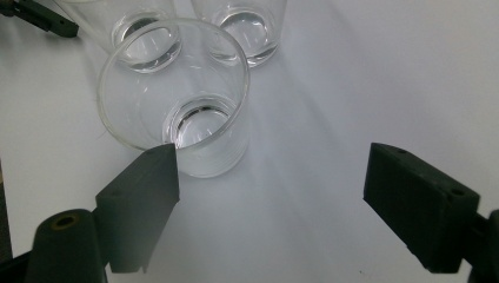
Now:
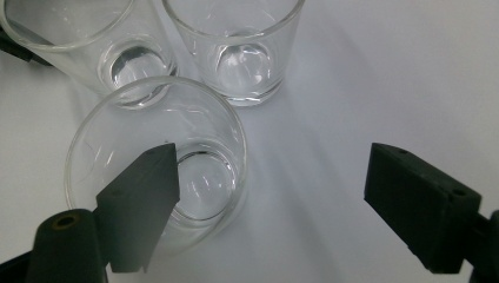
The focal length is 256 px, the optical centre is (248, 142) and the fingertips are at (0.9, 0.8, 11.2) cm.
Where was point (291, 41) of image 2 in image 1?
[284, 8]
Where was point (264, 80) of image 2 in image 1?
[261, 46]
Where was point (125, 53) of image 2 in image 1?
[136, 23]
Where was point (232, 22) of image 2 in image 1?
out of view
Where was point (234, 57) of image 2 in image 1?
[235, 25]
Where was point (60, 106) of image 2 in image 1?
[76, 73]
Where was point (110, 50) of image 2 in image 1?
[123, 19]
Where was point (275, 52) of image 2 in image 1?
[271, 20]
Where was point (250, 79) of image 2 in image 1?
[248, 45]
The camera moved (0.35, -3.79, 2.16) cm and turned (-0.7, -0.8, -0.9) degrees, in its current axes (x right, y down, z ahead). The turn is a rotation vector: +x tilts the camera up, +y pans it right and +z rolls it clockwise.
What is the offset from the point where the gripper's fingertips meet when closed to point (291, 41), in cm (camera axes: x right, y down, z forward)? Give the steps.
Same point in image 1: (284, 8)
Lens distortion: small
Without the rotation = (284, 8) rotated by (0.7, 0.8, 0.9) degrees = (290, 4)
Parallax in y = 4 - 41 = -37 px
Pixels from centre = 4 - 142 = -138 px
Depth = (focal length × move down - pixels from centre × move ahead) / parallax = (256 × (-3.79) - (-138) × 2.16) / (-37) = (-970.24 - (-298.08)) / (-37) = -672.16 / (-37) = 18.2 cm
Right of the camera = (x - centre x) × depth / focal length = (291 - 248) × 18.2 / 256 = 3.1 cm
Down from the camera = (y - centre y) × depth / focal length = (41 - 142) × 18.2 / 256 = -7.2 cm
Offset = (right, down, depth) - fingertips = (3.1, -7.2, 18.2) - (0.9, 0.8, 11.2) = (2.2, -8.0, 7.0) cm
If I closed now, would that point be between the fingertips? no
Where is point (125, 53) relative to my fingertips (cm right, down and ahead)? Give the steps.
Same point in image 1: (136, 23)
Lens distortion: small
Without the rotation = (136, 23) rotated by (0.7, 0.8, 0.9) degrees = (141, 18)
Parallax in y = 18 - 53 = -35 px
Pixels from centre = 18 - 142 = -124 px
Depth = (focal length × move down - pixels from centre × move ahead) / parallax = (256 × (-3.79) - (-124) × 2.16) / (-35) = (-970.24 - (-267.84)) / (-35) = -702.4 / (-35) = 20.1 cm
Right of the camera = (x - centre x) × depth / focal length = (125 - 248) × 20.1 / 256 = -9.7 cm
Down from the camera = (y - centre y) × depth / focal length = (53 - 142) × 20.1 / 256 = -7.0 cm
Offset = (right, down, depth) - fingertips = (-9.7, -7.0, 20.1) - (0.9, 0.8, 11.2) = (-10.6, -7.8, 8.9) cm
If I closed now, would that point be between the fingertips? no
